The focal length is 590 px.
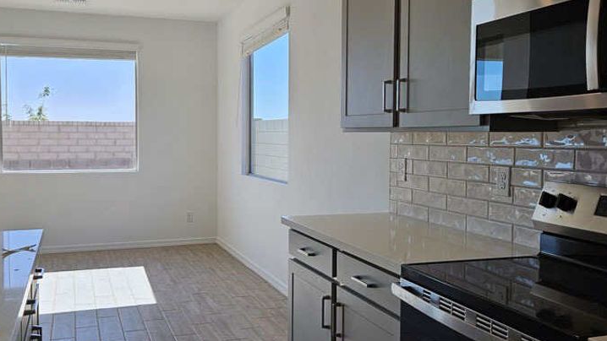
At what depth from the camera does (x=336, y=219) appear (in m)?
2.82

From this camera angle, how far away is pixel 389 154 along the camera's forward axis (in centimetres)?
312

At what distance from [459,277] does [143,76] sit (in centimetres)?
553

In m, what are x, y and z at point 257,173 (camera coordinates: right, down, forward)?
(-0.46, 0.03, 5.79)

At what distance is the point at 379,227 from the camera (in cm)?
260

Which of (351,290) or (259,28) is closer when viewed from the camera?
(351,290)

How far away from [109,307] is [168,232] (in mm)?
2450

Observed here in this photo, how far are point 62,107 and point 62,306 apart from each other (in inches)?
107

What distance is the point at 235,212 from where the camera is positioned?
619 cm

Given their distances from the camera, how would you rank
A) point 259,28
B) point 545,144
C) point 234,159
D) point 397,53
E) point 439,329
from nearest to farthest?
point 439,329 < point 545,144 < point 397,53 < point 259,28 < point 234,159

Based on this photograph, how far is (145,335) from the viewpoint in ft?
12.4

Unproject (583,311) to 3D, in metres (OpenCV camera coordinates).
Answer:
(0.63, 0.32, 1.37)

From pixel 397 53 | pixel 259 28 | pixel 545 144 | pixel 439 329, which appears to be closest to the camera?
pixel 439 329

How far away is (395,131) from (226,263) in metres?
3.55

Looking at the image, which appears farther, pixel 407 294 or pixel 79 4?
pixel 79 4

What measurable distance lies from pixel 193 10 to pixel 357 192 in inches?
139

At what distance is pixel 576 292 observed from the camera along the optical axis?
153 cm

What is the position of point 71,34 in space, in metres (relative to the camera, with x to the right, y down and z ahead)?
(-2.51, -1.48, 6.22)

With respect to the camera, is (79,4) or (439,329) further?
(79,4)

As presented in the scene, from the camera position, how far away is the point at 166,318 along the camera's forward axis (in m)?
4.12

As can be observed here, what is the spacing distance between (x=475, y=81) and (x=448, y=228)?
808mm

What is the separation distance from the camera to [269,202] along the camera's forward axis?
514 cm

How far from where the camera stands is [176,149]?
6.75 meters
